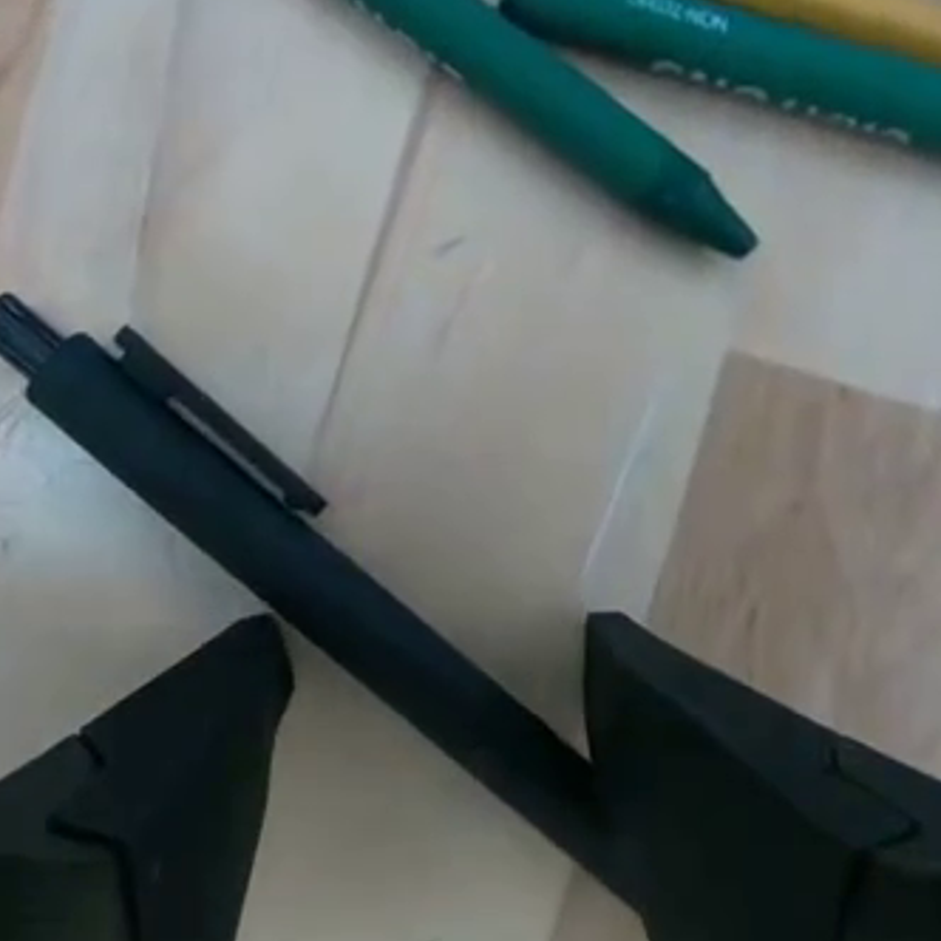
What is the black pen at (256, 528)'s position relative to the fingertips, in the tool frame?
Left by 1.9 centimeters; up by 2.4 centimeters; back by 1.5 centimeters.
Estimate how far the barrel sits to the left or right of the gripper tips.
Right by 0.8 centimeters.
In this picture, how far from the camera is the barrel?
Approximately 9.2 centimeters.
